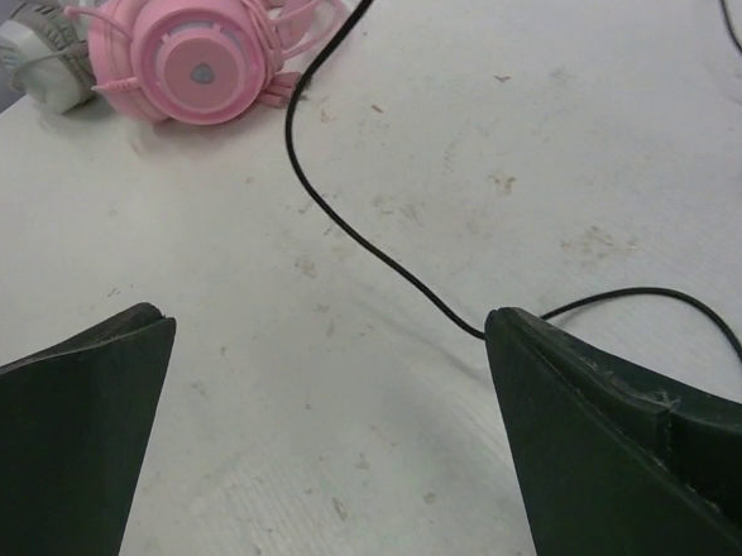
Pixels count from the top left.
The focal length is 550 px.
how far do I still have to push forward to be even with the pink headset
A) 286 mm B) 163 mm C) 501 mm D) 93 mm
Answer:
A
Where is the pink headset left-right relative to the gripper fingers, and how far?
A) 103 mm right B) 103 mm left
Answer:
B
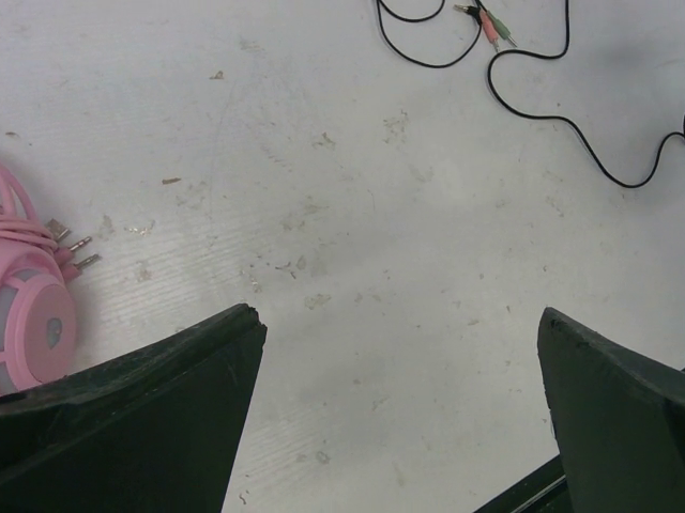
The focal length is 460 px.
how far do I still have to push forward to be even with the pink headset
A) 36 mm B) 18 mm
Answer:
A
Where is the pink headset left-right relative to the gripper fingers, and how far?
A) 187 mm left B) 187 mm right
Answer:
A
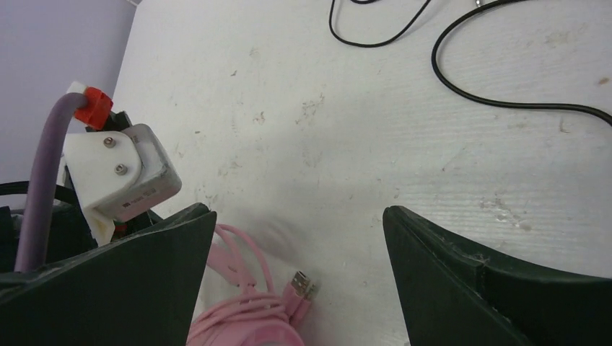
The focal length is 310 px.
Where is the pink headset left-right relative to the gripper fingers, and how far?
A) 28 mm left B) 28 mm right
Answer:
A
